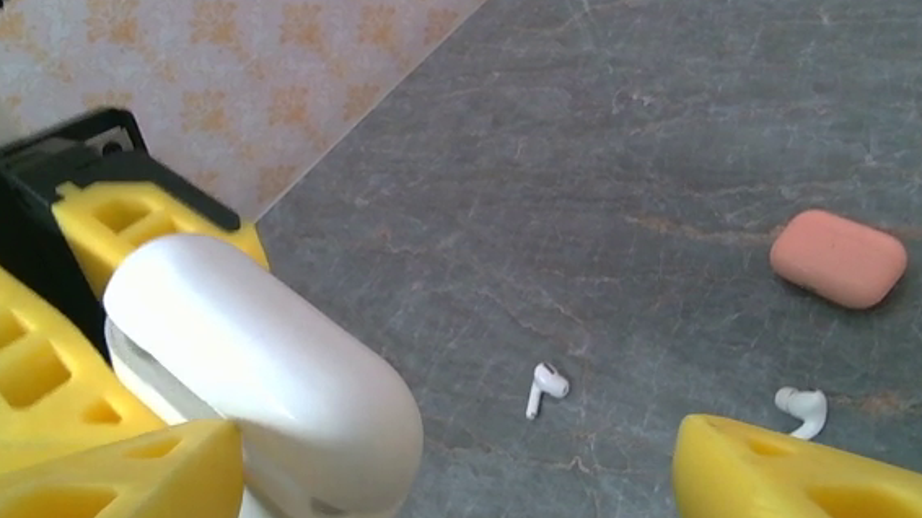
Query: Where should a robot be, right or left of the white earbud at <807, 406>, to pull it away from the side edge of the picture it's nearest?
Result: Left.
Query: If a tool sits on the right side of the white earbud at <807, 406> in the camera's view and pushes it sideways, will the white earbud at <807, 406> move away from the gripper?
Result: No.
